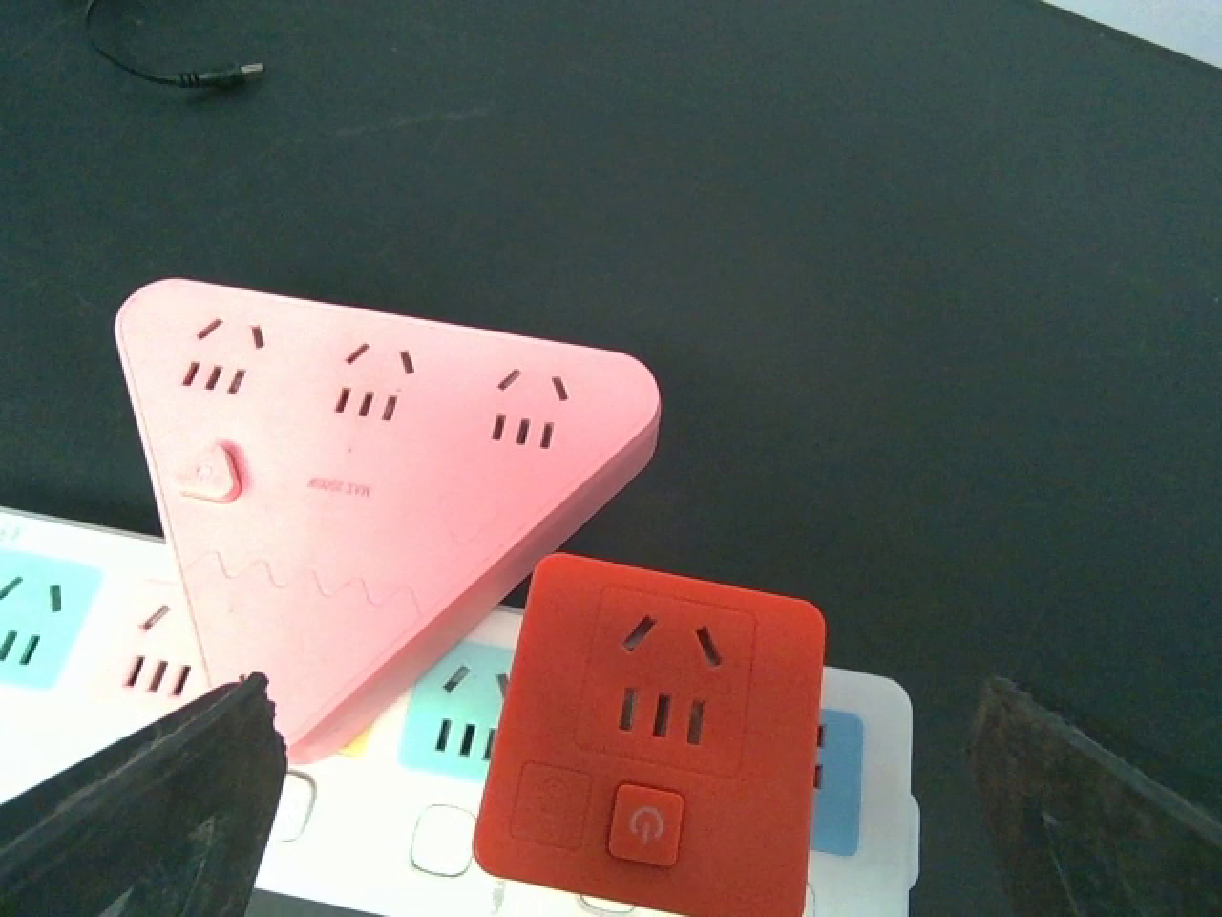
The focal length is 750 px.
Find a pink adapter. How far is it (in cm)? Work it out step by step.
Pixel: (367, 472)
Edges: (323, 756), (396, 317)
Apparent size = √((396 - 323)² + (756 - 317)²) = 445 px
Physical size ≈ 11.0 cm
Distance = focal length × physical size / apparent size = 750 × 11.0 / 445 = 18.5 cm
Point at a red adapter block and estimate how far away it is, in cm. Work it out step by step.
Pixel: (652, 778)
Edges: (502, 711), (814, 770)
Apparent size = √((814 - 502)² + (770 - 711)²) = 318 px
Physical size ≈ 5.6 cm
Distance = focal length × physical size / apparent size = 750 × 5.6 / 318 = 13.2 cm
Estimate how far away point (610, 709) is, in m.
0.135
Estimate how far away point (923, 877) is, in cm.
20.4
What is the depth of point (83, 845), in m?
0.062
